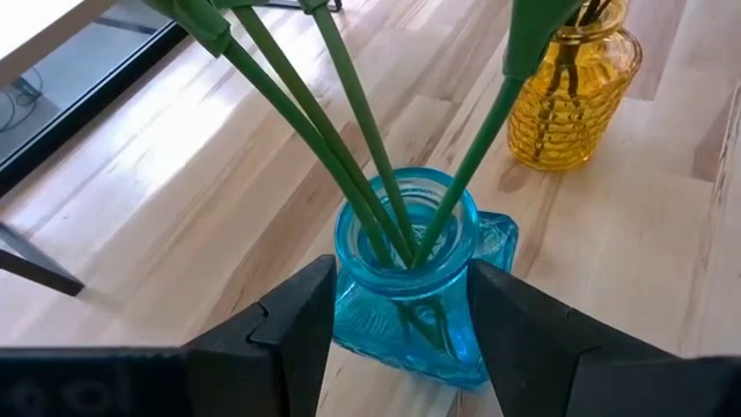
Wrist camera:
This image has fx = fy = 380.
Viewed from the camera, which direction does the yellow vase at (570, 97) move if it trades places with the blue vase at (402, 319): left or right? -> Left.
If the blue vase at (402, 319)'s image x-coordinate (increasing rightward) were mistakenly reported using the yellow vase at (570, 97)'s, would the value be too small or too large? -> Too large.
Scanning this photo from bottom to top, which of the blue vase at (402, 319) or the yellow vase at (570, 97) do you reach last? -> The yellow vase.
